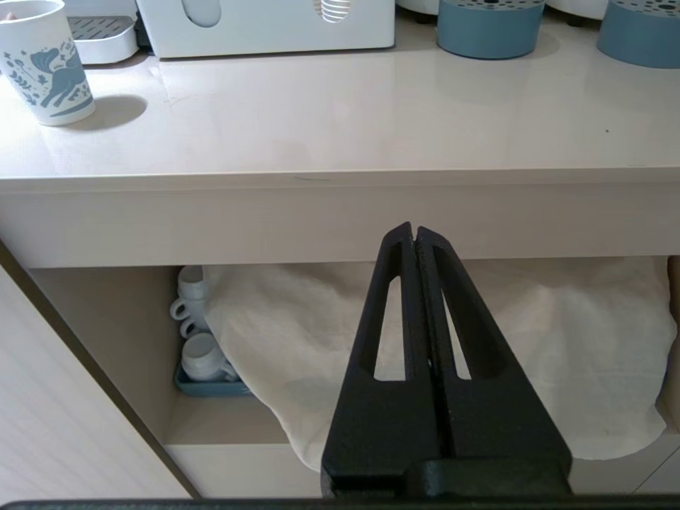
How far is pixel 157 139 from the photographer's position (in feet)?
1.35

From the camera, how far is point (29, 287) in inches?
18.58

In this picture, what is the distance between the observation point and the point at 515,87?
45.4 cm

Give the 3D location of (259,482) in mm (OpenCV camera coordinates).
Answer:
(-139, 397, 813)

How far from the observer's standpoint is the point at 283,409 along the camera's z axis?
69.1 cm

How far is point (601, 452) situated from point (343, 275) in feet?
1.58

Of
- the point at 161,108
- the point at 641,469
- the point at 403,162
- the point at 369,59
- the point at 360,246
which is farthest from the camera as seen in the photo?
the point at 641,469

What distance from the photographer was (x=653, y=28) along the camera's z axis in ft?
1.49

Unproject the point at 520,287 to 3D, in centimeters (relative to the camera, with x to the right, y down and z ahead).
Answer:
(25.2, 4.6, 62.6)

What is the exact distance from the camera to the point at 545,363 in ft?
2.10

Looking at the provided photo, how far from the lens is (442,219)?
385 millimetres

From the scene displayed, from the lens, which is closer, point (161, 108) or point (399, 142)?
point (399, 142)

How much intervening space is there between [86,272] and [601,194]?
54.4 centimetres

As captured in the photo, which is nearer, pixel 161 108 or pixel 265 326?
pixel 161 108

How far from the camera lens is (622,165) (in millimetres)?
342

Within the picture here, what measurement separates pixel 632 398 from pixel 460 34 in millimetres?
581

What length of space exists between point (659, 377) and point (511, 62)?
0.52 meters

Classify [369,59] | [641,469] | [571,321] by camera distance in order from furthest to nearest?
[641,469]
[571,321]
[369,59]

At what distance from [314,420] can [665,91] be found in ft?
2.01

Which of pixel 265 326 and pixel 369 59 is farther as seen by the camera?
pixel 265 326

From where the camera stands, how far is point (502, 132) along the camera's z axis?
15.28 inches

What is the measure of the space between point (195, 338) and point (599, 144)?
633 mm

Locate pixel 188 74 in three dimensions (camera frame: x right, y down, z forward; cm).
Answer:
(-16.3, -19.7, 51.7)
